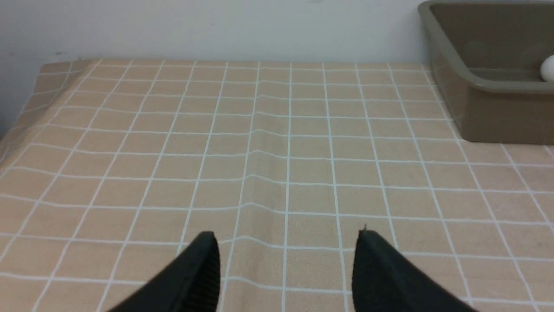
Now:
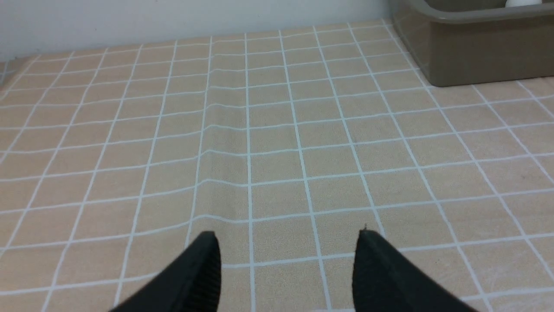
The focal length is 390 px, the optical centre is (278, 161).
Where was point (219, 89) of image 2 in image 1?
[264, 115]
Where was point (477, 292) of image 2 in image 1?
out of view
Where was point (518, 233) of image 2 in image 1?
[527, 298]
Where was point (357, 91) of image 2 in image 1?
[392, 135]
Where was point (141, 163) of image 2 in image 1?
[192, 178]
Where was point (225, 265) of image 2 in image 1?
[259, 285]
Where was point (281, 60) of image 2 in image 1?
[322, 93]
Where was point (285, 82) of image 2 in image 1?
[325, 116]
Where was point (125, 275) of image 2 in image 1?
hidden
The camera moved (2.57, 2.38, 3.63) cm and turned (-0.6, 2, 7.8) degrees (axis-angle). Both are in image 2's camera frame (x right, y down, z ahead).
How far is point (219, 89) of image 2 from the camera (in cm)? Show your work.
In image 1: (264, 115)
Lens distortion: small
With the camera's turn undone = (264, 115) rotated by (0.6, -2, -7.8) degrees = (244, 114)
Disparity in x = 244 - 219 = 25 px
Pixels from centre = 244 - 278 = -34 px
Depth = (focal length × move right - pixels from centre × move ahead) / disparity = (390 × 2.57 - (-34) × 3.63) / 25 = (1002.3 - (-123.42)) / 25 = 1125.72 / 25 = 45.0 cm
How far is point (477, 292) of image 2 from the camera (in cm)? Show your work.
In image 1: out of view, so can't triangulate
Depth by eye ≈ 24.8 cm
